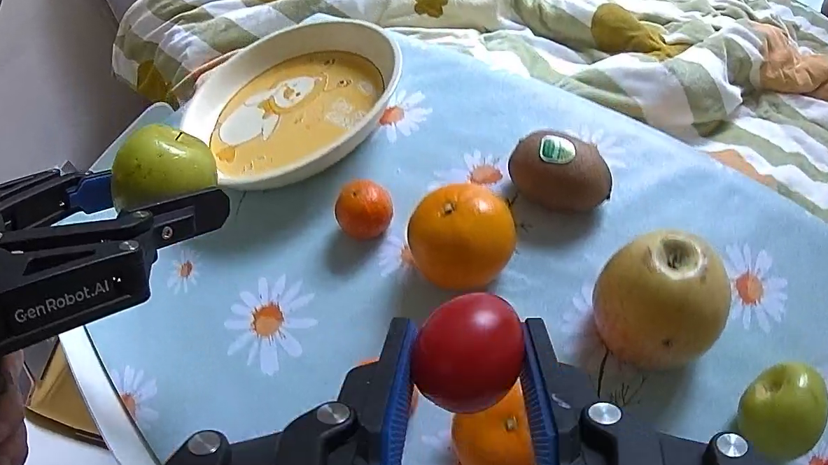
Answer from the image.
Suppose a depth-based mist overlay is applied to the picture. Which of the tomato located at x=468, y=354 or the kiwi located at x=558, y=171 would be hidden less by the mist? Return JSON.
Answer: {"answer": "the tomato"}
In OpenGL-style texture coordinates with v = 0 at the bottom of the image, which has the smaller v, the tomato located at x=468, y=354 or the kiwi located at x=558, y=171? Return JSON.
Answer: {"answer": "the tomato"}
